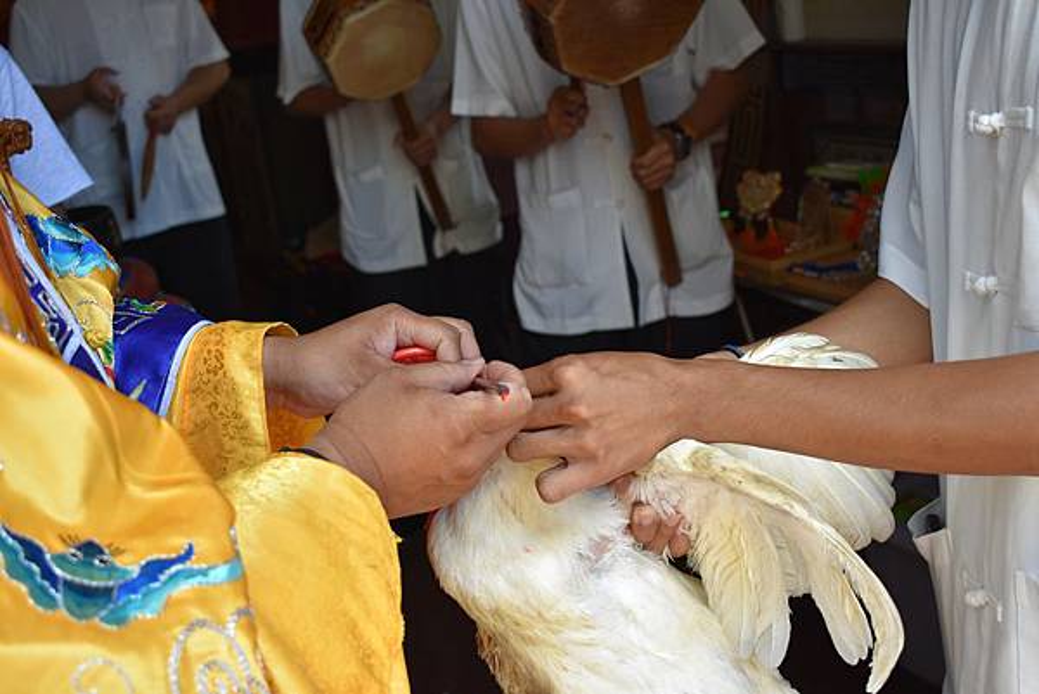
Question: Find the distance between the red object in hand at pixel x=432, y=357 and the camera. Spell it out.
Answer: One hundred forty-two centimetres

